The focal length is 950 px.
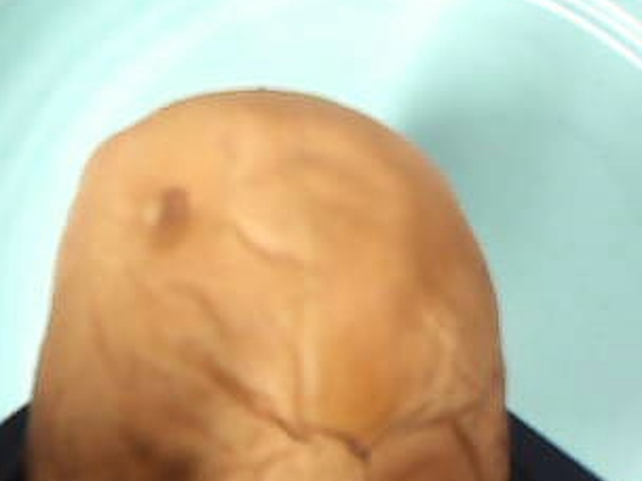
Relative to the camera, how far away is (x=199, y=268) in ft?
0.288

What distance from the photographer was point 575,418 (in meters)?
0.184

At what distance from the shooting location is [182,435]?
0.271 feet

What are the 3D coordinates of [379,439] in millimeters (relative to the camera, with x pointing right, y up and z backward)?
(5, -17, -84)

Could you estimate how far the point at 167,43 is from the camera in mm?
199

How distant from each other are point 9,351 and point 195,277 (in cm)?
12.4

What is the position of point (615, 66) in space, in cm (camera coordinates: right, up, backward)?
(5.7, 3.4, -19.0)

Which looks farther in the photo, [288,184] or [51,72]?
[51,72]

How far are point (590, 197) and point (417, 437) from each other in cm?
11.4

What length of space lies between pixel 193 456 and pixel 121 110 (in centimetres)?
13.0

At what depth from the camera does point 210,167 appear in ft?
0.310

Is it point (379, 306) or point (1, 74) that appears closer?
point (379, 306)

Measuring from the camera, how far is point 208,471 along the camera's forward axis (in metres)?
0.082

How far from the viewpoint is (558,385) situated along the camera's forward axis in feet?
0.606

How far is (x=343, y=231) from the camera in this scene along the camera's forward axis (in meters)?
0.090

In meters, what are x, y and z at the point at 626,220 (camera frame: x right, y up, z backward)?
(0.058, 0.004, -0.187)

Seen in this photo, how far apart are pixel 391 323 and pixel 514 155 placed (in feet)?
0.364

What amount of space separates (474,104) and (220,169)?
0.355 feet

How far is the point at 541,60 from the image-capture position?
7.56 inches

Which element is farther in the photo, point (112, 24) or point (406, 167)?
point (112, 24)
